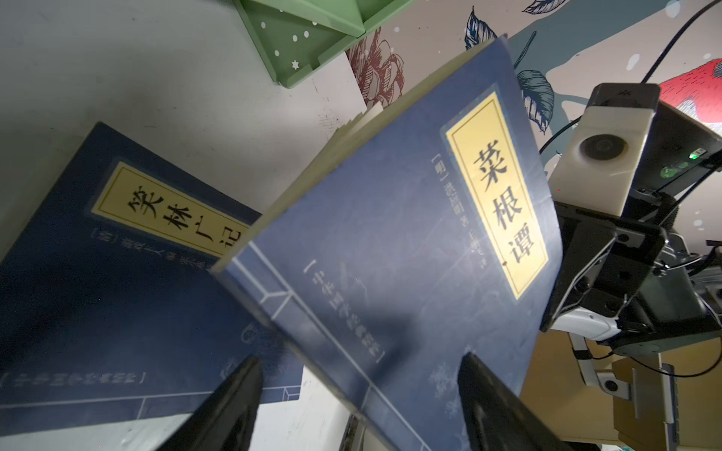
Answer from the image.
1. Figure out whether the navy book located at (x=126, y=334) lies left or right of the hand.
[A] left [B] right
A
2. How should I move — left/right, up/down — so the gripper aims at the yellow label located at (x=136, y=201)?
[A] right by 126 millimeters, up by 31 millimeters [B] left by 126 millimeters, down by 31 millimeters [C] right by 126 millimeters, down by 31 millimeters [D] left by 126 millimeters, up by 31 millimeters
D
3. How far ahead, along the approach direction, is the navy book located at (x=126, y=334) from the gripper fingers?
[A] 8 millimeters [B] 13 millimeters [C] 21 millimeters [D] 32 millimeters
D
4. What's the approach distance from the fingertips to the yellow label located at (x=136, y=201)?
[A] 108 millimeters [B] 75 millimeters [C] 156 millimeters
B
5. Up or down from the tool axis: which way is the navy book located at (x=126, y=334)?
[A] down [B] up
A
